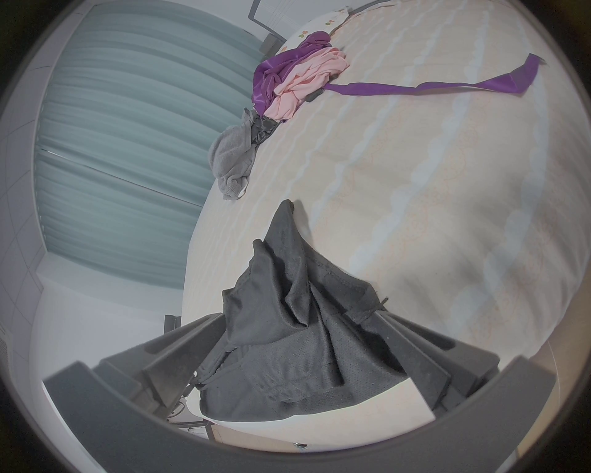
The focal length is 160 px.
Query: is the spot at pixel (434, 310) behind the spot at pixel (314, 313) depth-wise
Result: No
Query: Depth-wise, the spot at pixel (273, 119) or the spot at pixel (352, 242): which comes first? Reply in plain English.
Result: Out of the spot at pixel (273, 119) and the spot at pixel (352, 242), closest to the camera is the spot at pixel (352, 242).
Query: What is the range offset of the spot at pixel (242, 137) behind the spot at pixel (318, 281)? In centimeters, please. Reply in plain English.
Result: From the viewpoint, the spot at pixel (242, 137) is farther than the spot at pixel (318, 281) by approximately 27.1 cm.
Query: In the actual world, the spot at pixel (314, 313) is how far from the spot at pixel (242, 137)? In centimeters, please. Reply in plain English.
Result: In the real scene, the spot at pixel (314, 313) and the spot at pixel (242, 137) are separated by 48.5 cm, point to point.
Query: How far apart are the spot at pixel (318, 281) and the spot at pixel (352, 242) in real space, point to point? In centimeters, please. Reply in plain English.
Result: The estimated distance from the spot at pixel (352, 242) to the spot at pixel (318, 281) is 4.6 cm.
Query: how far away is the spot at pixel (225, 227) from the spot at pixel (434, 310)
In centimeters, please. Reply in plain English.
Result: The segment joining the spot at pixel (434, 310) and the spot at pixel (225, 227) has a length of 48.0 cm.
